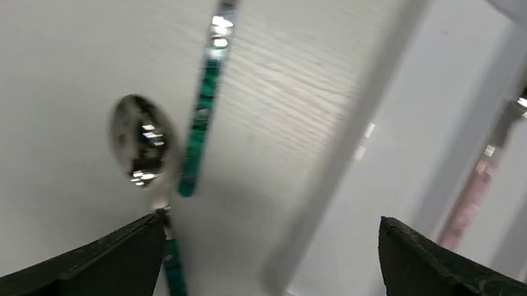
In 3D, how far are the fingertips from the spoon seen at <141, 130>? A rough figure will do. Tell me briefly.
Close to 121 millimeters.
